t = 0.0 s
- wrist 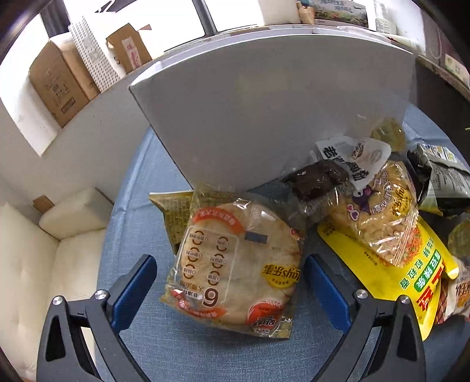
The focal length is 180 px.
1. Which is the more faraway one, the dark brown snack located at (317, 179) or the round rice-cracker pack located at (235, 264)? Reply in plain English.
The dark brown snack is deeper.
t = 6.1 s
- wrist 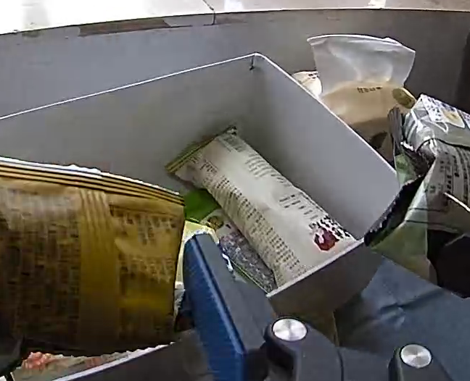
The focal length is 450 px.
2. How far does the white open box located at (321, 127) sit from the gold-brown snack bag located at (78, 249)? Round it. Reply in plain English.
I'd say 30cm.
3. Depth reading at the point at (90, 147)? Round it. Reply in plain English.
35cm, roughly.
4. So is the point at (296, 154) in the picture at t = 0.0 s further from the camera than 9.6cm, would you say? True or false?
true
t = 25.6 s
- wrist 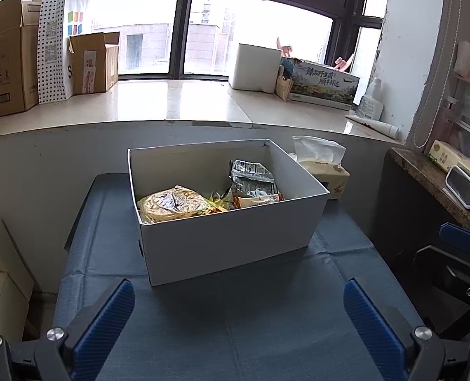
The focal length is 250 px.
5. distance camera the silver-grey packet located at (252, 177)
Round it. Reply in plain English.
Close to 43cm.
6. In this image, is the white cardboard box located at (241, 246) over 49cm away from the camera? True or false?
false
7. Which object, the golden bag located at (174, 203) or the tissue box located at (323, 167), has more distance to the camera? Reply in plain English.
Probably the tissue box.
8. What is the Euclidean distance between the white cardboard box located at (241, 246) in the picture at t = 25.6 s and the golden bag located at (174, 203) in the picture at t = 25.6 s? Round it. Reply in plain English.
Looks like 11cm.
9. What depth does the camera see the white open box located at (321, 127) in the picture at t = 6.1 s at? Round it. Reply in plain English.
About 37cm from the camera.
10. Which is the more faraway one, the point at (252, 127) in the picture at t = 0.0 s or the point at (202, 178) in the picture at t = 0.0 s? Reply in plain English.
Looks like the point at (202, 178) in the picture at t = 0.0 s.
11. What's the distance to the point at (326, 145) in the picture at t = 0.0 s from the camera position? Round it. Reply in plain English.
14cm or so.
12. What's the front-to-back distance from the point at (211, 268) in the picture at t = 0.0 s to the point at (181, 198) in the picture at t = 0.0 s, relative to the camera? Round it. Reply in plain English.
Around 4cm, I think.
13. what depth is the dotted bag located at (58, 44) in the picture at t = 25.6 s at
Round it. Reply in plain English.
It's roughly 53cm from the lens.
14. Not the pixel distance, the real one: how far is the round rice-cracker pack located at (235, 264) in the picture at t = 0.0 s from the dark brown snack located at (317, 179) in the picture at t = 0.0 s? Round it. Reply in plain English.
Somewhere around 8cm.
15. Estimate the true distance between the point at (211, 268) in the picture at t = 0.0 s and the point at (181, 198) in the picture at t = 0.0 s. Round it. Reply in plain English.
Around 6cm.
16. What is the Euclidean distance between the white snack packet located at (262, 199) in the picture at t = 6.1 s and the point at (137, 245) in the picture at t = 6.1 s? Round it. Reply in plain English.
It comes to 25cm.
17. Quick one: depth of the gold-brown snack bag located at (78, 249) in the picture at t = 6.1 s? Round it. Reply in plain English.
9cm from the camera.
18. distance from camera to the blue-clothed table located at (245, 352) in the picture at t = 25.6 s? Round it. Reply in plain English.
27cm or so.
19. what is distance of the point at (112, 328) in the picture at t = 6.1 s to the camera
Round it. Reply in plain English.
That's 10cm.
